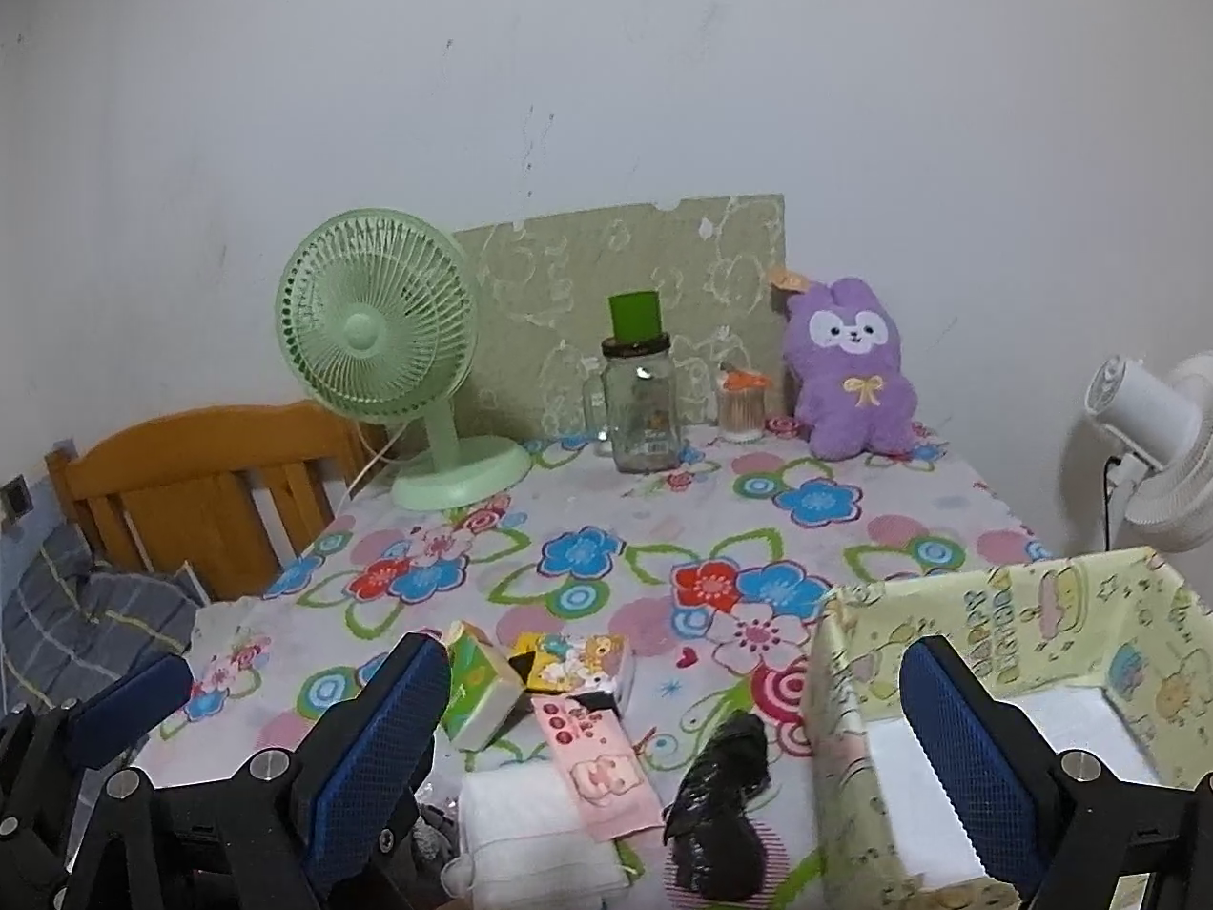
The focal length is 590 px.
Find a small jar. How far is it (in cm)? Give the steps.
Position in the image: (639, 369)
Edges: (635, 342), (649, 472)
Size in pixels = sqrt((649 - 635)^2 + (472 - 342)^2) = 131 px
True size ≈ 13.5 cm
Distance from the camera = focal length * true size / size in pixels = 590 * 13.5 / 131 = 60.8 cm
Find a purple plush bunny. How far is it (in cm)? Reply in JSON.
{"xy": [856, 403], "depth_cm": 58.2}
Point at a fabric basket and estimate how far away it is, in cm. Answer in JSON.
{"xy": [1120, 623], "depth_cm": 24.4}
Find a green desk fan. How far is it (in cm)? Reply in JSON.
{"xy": [374, 299], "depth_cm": 45.5}
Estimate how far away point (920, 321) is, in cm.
68.5
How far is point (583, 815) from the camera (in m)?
0.237
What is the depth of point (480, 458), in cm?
65.2
